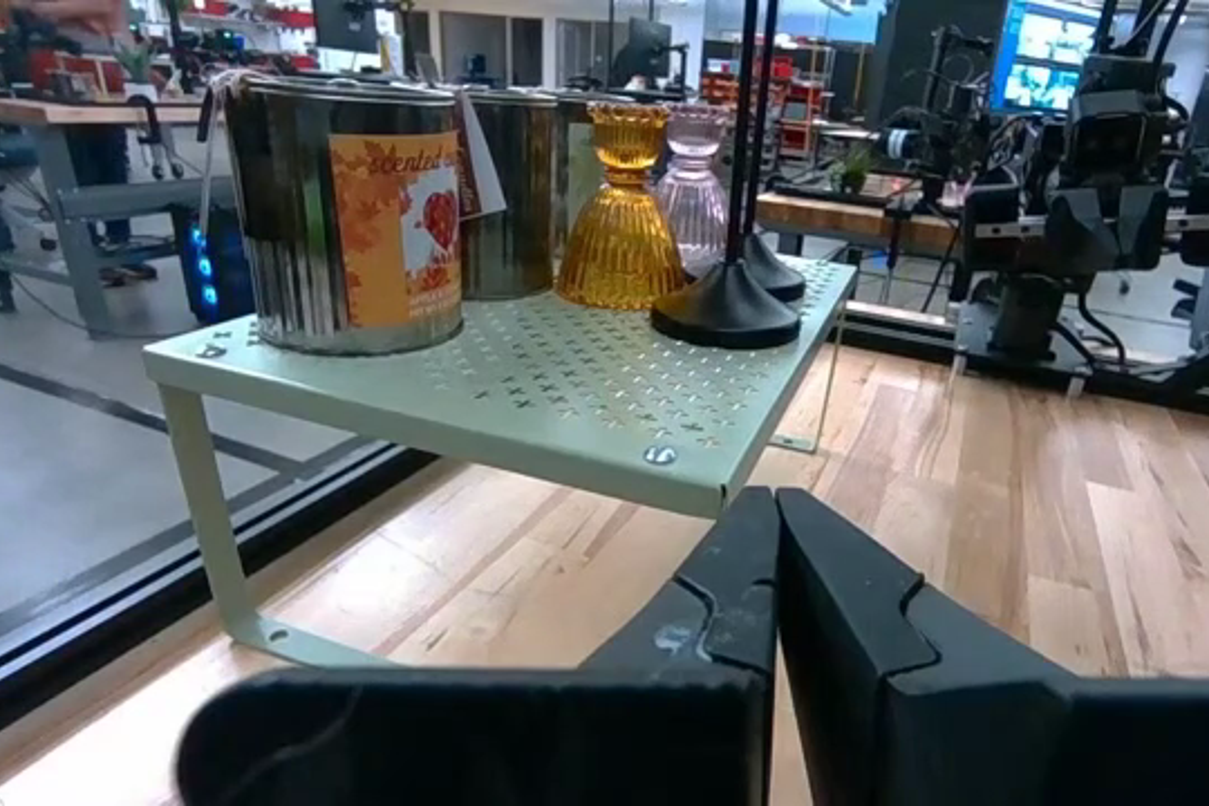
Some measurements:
Horizontal centring requires the orange label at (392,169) to move toward the right.
Along the image's vertical axis, the orange label is displaced from the black stemmed holder at (726,312) in this direction: up.
To reach the black stemmed holder at (726,312), the orange label would have to move horizontally in the image, toward the right.
